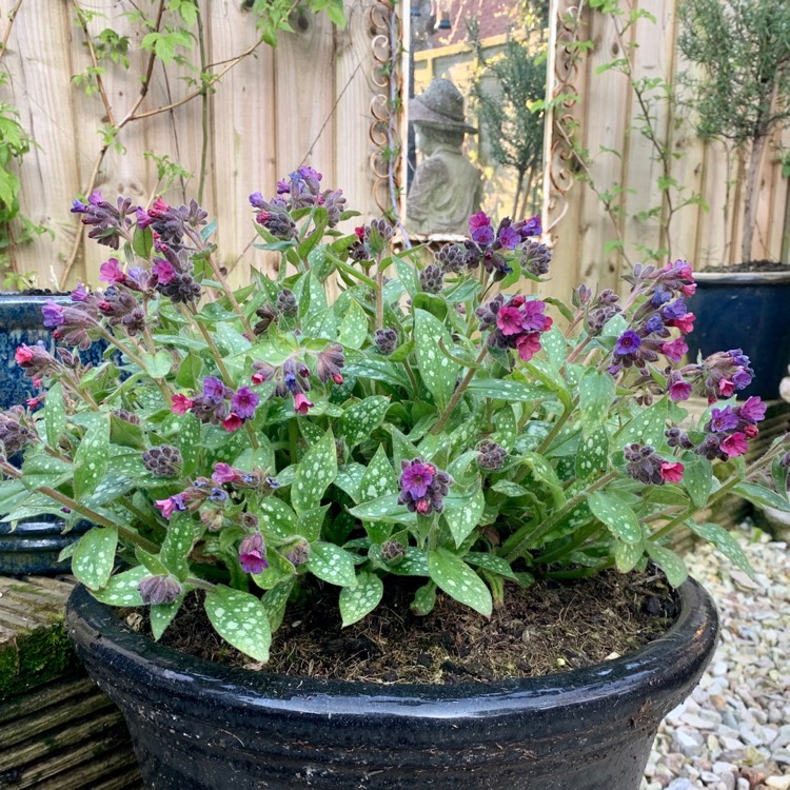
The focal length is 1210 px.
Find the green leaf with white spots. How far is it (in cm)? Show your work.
Location: (434, 356)
Opposite edges: (422, 310), (446, 405)
Size in pixels = sqrt((446 - 422)^2 + (405 - 310)^2) = 98 px
True size ≈ 7.3 cm
Depth = focal length * true size / size in pixels = 1210 * 7.3 / 98 = 90.1 cm
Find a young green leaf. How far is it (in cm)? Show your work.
Location: (315, 474)
Opposite edges: (298, 512), (331, 430)
Size in pixels = sqrt((331 - 298)^2 + (512 - 430)^2) = 88 px
True size ≈ 6.3 cm
Depth = focal length * true size / size in pixels = 1210 * 6.3 / 88 = 86.6 cm
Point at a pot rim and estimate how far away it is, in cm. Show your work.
Location: (392, 699)
Opposite edges: (81, 657), (697, 673)
Size in pixels = sqrt((697 - 81)^2 + (673 - 657)^2) = 616 px
True size ≈ 42.0 cm
Depth = focal length * true size / size in pixels = 1210 * 42.0 / 616 = 82.5 cm
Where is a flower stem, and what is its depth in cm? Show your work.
Location: (458, 393)
Opposite edges: (433, 433), (487, 348)
Size in pixels = sqrt((487 - 433)^2 + (433 - 348)^2) = 101 px
True size ≈ 7.5 cm
Depth = focal length * true size / size in pixels = 1210 * 7.5 / 101 = 89.9 cm
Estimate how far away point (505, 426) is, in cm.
94.7
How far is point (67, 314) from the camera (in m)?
0.876
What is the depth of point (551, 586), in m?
1.002
